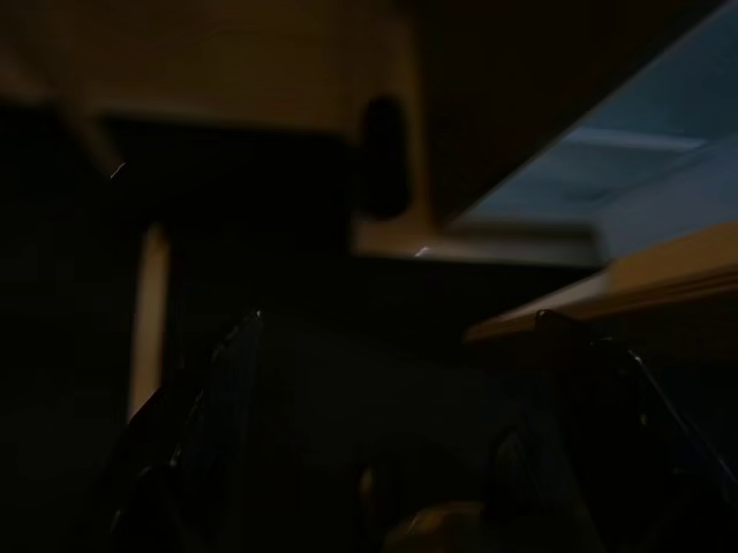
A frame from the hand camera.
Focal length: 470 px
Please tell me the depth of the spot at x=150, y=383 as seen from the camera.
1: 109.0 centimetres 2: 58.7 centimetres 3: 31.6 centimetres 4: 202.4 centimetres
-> 2
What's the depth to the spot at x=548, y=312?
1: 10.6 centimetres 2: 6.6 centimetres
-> 1
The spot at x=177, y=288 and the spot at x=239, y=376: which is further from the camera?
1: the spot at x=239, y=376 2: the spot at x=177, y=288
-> 2
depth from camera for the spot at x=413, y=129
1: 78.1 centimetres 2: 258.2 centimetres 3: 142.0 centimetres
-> 1
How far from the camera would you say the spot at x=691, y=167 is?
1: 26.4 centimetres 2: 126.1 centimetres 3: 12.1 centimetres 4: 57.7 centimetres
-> 4
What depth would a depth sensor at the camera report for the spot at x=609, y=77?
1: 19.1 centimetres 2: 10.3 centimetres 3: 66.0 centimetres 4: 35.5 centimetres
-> 4
